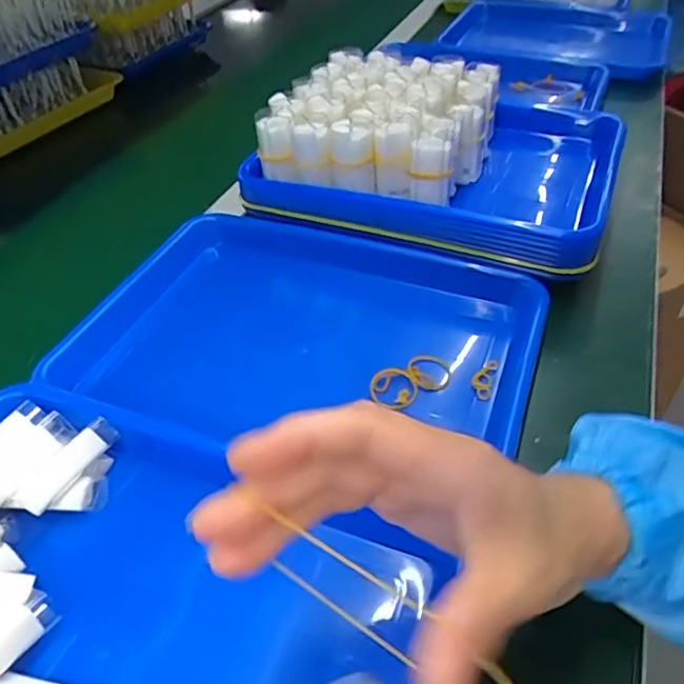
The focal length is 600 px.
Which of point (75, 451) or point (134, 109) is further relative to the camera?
point (134, 109)

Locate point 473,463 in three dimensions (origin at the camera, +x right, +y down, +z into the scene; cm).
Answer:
(4.6, 4.3, 21.2)

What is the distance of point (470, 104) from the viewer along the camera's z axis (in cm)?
54.4

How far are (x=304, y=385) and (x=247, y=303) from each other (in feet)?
0.344

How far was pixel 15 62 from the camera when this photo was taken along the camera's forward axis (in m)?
0.707

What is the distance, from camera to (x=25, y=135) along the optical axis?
75.1 cm

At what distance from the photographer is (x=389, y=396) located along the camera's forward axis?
42.8 cm

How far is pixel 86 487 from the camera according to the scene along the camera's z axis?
0.365 m

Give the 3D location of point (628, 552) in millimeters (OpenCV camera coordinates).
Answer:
(121, 89, 252)

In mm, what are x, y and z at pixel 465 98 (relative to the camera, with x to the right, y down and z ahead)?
(114, -225, 553)

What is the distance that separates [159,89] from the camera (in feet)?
2.986

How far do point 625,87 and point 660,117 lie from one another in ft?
0.210

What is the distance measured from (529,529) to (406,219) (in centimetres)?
33.4

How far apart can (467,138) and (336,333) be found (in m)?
0.216

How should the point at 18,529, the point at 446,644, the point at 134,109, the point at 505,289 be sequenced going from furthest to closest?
the point at 134,109
the point at 505,289
the point at 18,529
the point at 446,644

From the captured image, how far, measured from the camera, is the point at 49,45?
74.0 cm

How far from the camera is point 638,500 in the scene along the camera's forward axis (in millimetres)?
256

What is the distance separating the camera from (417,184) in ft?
1.673

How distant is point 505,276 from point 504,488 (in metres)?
0.308

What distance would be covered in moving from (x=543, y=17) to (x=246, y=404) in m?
0.888

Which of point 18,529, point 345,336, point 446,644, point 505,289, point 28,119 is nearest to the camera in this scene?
point 446,644

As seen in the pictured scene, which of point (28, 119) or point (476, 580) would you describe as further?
point (28, 119)

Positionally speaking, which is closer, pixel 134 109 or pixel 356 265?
pixel 356 265
